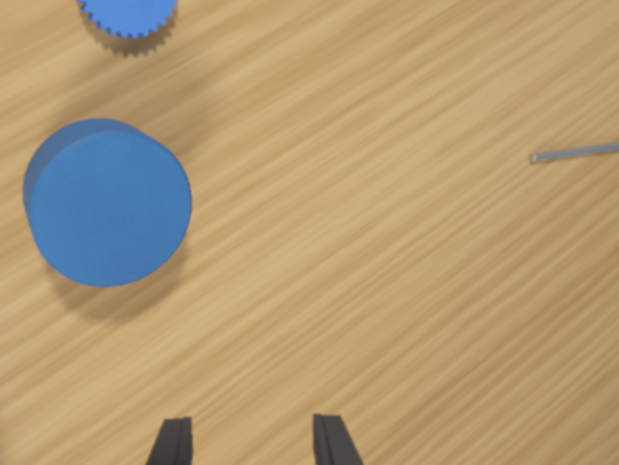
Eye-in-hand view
With respect to the gripper tips, the lateral displacement of the hex key is 7.2 in right.
Straight-line range from the fingertips to the cylinder: 3.4 in.
Seen from the wrist camera, the spot at pixel 51,403 is offset from the fingertips by 2.7 in left.
